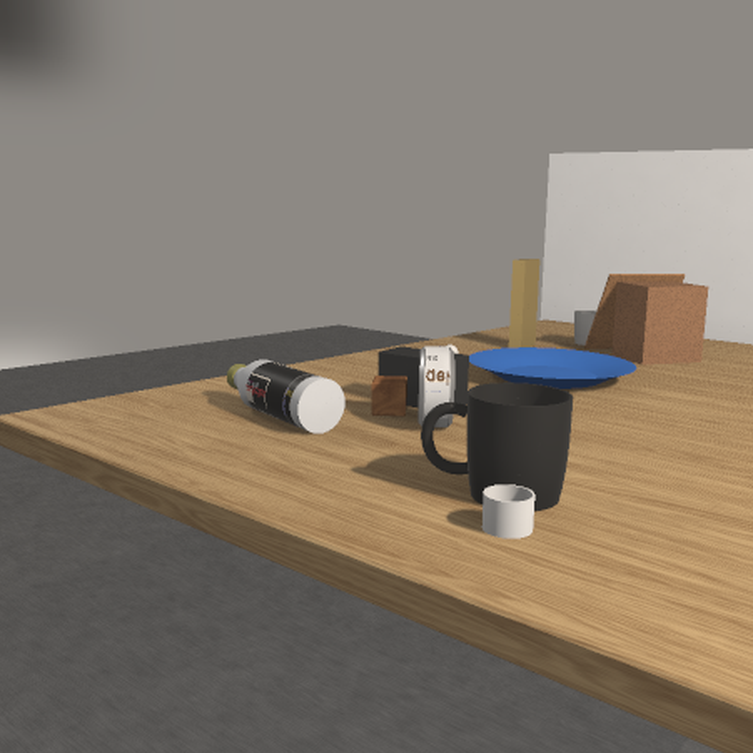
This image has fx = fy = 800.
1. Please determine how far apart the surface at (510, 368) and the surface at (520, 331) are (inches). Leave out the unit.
7.2
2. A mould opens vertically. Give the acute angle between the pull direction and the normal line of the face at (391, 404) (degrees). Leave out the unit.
90
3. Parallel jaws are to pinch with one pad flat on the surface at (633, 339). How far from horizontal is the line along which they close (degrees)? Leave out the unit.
0
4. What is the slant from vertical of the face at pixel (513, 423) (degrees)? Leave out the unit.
0
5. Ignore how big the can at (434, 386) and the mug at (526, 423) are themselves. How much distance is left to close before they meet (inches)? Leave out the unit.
5.2
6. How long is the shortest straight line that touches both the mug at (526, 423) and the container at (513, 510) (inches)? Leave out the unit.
0.5
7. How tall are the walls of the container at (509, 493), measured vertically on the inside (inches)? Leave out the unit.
0.9
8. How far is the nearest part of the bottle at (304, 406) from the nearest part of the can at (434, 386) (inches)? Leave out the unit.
3.0
